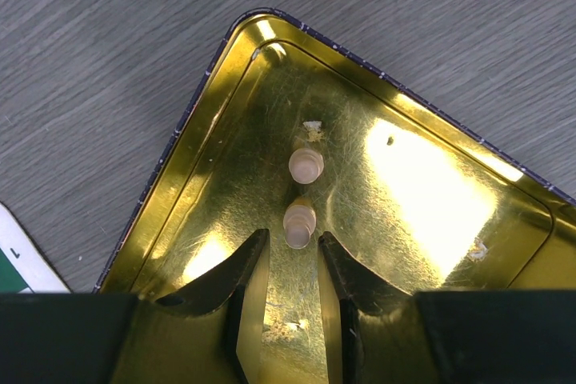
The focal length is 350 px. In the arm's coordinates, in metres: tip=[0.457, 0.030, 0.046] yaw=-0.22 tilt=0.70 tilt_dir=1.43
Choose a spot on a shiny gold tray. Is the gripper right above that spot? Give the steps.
Shiny gold tray: pixel (440, 212)
Where the gripper would land: (291, 237)
Gap right in the image ≈ 0.071 m
Gap up in the image ≈ 0.007 m
Image right, in the arm's axes = (cos(yaw), sin(yaw)) = (cos(-0.22), sin(-0.22)) = (0.976, -0.218)
Image up, in the arm's axes = (-sin(yaw), cos(yaw)) = (0.218, 0.976)
Move = gap right × image right + gap up × image up = 0.071 × (0.976, -0.218) + 0.007 × (0.218, 0.976) = (0.071, -0.009) m
New position = tip + move = (0.457, 0.030) + (0.071, -0.009) = (0.528, 0.021) m
Length of the move = √(0.071² + (-0.009)²) = 0.072 m
Lined up (within 0.02 m)? 0.072 ≥ 0.02, so no
